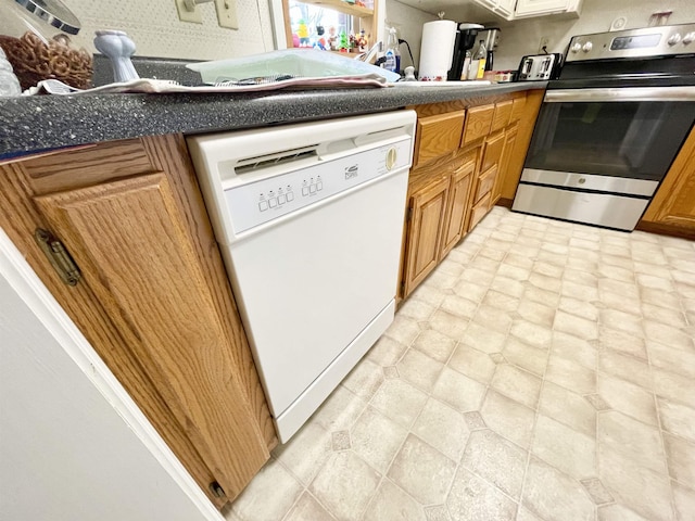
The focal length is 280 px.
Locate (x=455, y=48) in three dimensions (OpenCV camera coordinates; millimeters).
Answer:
(685, -1345, 1769)

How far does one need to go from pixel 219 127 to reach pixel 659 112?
2.19 m

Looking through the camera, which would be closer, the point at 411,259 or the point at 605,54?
the point at 411,259

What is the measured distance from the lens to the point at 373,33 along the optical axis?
130cm

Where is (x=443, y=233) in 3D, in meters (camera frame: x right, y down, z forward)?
(0.43, -0.12, 1.26)

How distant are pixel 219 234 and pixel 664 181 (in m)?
2.32

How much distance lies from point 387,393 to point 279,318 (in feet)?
1.85

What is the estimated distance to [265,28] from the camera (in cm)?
96

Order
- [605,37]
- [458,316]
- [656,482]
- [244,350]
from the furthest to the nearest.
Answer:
[605,37]
[458,316]
[656,482]
[244,350]

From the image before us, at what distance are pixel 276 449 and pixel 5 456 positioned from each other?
67 cm

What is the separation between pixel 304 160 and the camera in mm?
456

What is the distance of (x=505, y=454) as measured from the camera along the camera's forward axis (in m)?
0.75

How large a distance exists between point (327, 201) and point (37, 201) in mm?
360

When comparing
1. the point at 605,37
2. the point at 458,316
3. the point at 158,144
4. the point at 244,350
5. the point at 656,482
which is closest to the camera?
the point at 158,144

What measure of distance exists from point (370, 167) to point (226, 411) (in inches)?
21.3

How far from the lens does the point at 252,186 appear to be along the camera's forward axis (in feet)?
1.28

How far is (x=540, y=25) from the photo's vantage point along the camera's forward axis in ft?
6.49

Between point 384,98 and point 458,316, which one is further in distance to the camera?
point 458,316

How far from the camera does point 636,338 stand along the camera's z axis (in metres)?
1.08

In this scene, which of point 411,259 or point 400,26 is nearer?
point 411,259

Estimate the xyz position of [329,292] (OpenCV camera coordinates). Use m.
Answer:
(-0.04, 0.07, 0.63)

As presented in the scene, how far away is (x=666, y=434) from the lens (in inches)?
30.7

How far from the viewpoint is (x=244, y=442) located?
0.56 m
